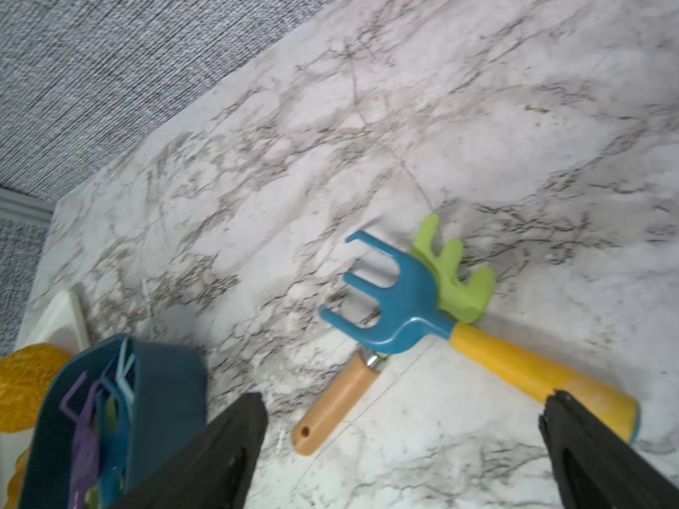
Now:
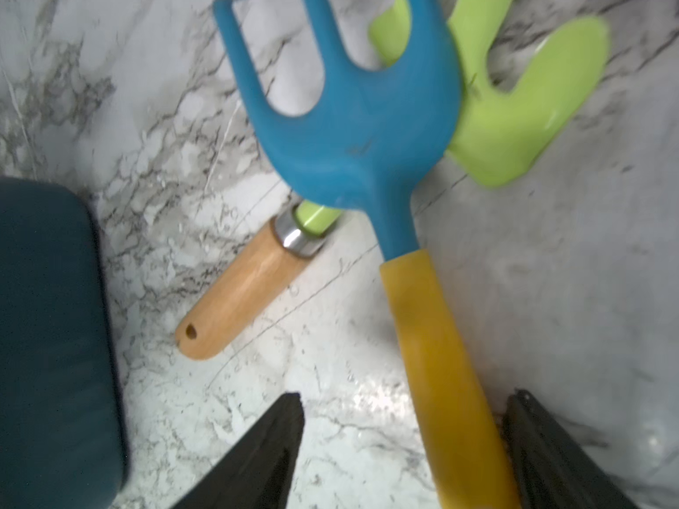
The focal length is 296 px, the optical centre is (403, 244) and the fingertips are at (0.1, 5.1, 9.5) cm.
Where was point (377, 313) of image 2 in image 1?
[419, 402]
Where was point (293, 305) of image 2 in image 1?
[364, 408]
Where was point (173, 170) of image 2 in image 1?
[279, 329]
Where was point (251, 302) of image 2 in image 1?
[345, 405]
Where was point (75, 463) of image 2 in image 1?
out of view
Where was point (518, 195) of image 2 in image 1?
[482, 327]
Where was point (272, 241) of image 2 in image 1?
[361, 363]
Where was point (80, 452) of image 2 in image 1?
out of view
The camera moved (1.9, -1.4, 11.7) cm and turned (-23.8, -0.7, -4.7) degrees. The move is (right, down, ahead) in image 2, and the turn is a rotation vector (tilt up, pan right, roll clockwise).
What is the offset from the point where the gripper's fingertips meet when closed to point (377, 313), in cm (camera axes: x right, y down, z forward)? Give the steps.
Same point in image 1: (419, 402)
Lens distortion: small, but non-square pixels can throw off triangulation
Estimated depth ~ 12.0 cm
Right of the camera ~ -1.1 cm
Down from the camera ~ 2.6 cm
Offset = (right, down, depth) - fingertips = (-1.1, 2.6, 12.0) - (0.1, 5.1, 9.5) = (-1.2, -2.5, 2.5) cm
Between the fingers? no
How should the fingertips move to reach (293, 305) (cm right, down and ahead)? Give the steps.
Same point in image 1: (364, 408)
Lens distortion: small
Corrected for the turn = (364, 408) rotated by (23.8, 0.7, 4.7) degrees = (365, 268)
Parallax in x = 365 - 293 = 72 px
Pixels from centre = 365 - 403 = -38 px
Depth = (focal length * move right - pixels from centre * move ahead) / parallax = (296 * 1.9 - (-38) * 11.7) / 72 = (562.4 - (-444.6)) / 72 = 1007 / 72 = 14.0 cm
Right of the camera ~ -5.2 cm
Down from the camera ~ 2.7 cm
Offset = (right, down, depth) - fingertips = (-5.2, 2.7, 14.0) - (0.1, 5.1, 9.5) = (-5.3, -2.4, 4.5) cm
Between the fingers? no
